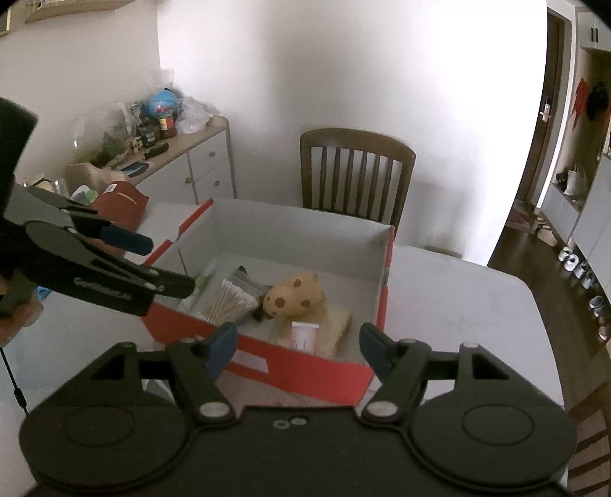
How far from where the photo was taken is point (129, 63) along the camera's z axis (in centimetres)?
80.9

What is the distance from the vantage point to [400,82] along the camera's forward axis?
0.837 meters

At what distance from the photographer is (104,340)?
34.0cm

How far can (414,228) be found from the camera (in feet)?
3.960

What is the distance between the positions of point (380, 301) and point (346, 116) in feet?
3.078

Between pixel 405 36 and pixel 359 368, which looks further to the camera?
pixel 405 36

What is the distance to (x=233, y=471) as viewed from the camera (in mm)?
38

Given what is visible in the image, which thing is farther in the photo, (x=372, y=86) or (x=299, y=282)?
(x=372, y=86)

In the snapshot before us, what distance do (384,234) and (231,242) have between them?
0.249 meters

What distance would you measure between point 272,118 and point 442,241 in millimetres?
932

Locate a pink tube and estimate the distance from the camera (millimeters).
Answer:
(304, 337), 291 millimeters

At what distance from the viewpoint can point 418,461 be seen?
39 mm

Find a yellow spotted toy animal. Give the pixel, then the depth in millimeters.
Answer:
(292,296), 327 millimeters

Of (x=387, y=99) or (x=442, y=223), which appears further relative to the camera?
(x=442, y=223)

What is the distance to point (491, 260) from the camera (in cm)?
164.6

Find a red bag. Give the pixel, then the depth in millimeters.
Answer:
(120, 205), 537 millimeters

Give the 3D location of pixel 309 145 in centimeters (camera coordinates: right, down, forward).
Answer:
(4.0, -45.2, 105.6)

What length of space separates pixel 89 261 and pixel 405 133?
110.0 cm

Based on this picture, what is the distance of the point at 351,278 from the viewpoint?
436 mm

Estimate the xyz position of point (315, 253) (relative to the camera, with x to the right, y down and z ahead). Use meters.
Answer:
(0.024, -0.011, 0.427)

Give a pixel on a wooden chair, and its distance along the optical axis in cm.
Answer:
[355,172], 110.9 cm

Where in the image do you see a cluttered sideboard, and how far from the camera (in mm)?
[180,161], 880 mm
